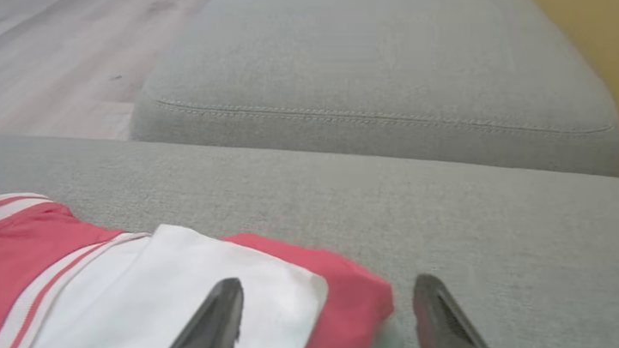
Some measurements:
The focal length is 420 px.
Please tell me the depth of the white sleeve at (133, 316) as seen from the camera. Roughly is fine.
About 143 millimetres
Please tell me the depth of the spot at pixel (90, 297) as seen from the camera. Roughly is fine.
About 156 millimetres
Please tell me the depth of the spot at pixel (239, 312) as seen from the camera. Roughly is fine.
About 98 millimetres
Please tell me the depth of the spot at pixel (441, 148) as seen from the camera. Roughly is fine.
About 433 millimetres
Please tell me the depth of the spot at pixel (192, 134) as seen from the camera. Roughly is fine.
About 453 millimetres
